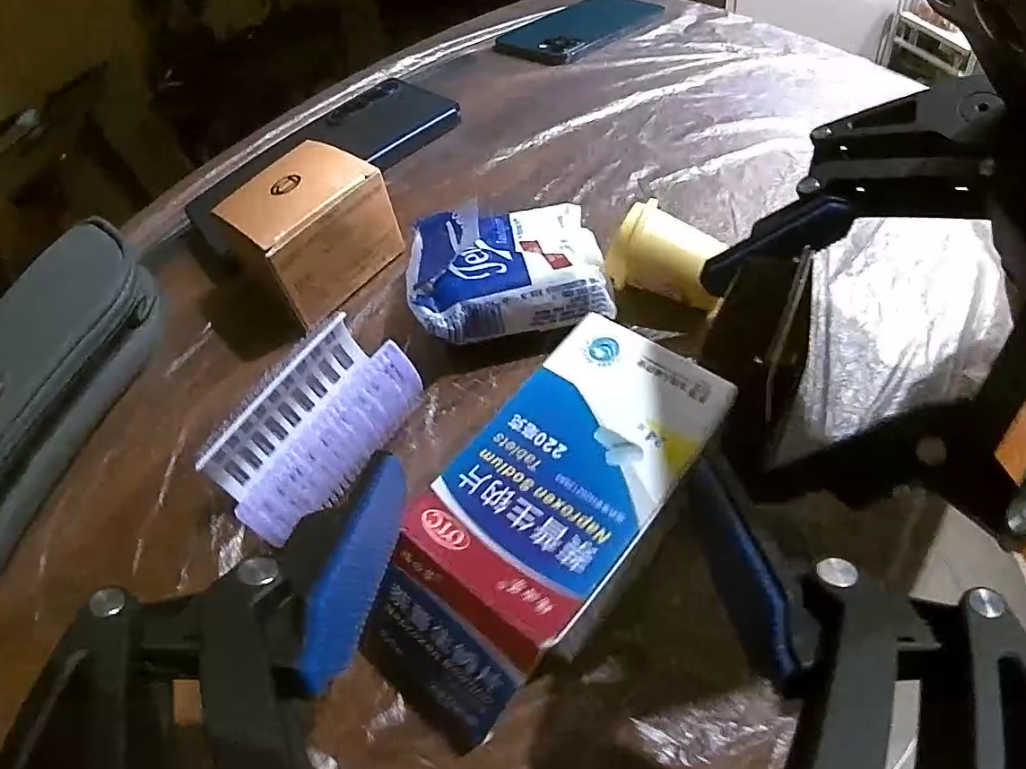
- Assuming identical actual sizes, which would cover fewer pixels: the blue phone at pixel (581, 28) or the blue-and-white tissue pack?
a: the blue phone
b: the blue-and-white tissue pack
- a
- Which of the blue phone or the blue-and-white tissue pack survives longer if the picture is cropped downward from its top?
a: the blue phone
b: the blue-and-white tissue pack
- b
- By the rule that equal-sized things look smaller with distance, which of two equal-sized objects at these positions would seem largest, the blue-and-white tissue pack or the blue phone?
a: the blue-and-white tissue pack
b: the blue phone
- a
